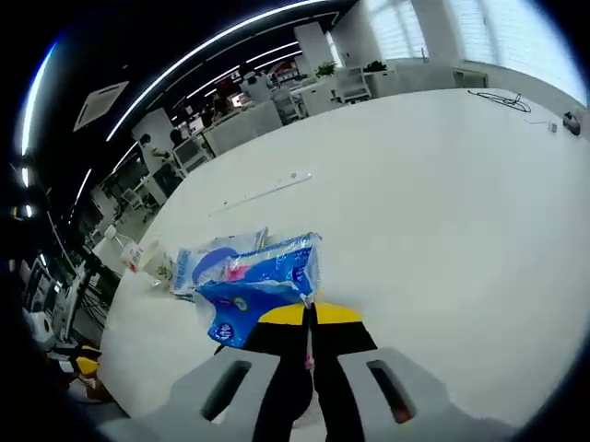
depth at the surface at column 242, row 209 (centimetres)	43
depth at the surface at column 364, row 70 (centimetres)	235
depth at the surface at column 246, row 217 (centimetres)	40
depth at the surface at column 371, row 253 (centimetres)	24
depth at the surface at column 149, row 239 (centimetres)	56
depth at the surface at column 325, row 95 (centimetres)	259
